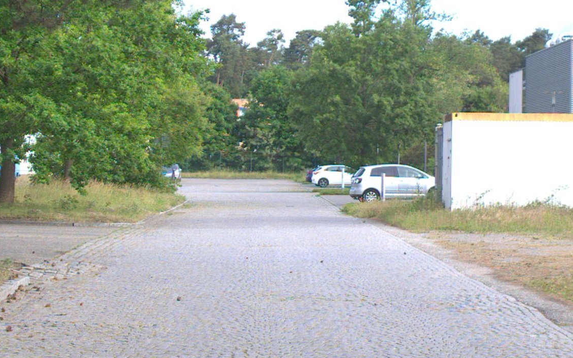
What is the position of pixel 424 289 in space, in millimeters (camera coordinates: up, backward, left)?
(-1353, -21544, -1697)

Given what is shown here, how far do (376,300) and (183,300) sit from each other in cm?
225

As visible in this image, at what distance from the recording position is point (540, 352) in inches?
581

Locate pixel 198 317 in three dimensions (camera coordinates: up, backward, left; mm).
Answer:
(-1376, -17475, 889)

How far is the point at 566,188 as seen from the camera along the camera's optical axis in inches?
1733

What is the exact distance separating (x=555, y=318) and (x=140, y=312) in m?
4.27

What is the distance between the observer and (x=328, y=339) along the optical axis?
50.5 feet

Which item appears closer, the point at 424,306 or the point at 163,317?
the point at 163,317

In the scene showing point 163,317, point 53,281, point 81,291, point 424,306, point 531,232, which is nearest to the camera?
point 163,317

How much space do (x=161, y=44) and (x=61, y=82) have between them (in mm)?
3788

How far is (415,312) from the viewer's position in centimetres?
1848

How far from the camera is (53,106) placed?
133ft

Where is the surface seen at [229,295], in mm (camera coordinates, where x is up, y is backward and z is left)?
(-1353, -20422, 670)

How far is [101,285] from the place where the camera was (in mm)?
22295

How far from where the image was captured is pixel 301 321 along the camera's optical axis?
17211mm

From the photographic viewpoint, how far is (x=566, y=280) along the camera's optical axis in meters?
23.8

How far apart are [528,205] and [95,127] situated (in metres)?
11.0

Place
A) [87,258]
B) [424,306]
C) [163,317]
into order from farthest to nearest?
1. [87,258]
2. [424,306]
3. [163,317]

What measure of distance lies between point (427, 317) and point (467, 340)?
2243mm

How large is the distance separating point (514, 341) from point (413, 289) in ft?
19.4

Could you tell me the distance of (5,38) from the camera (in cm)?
4297
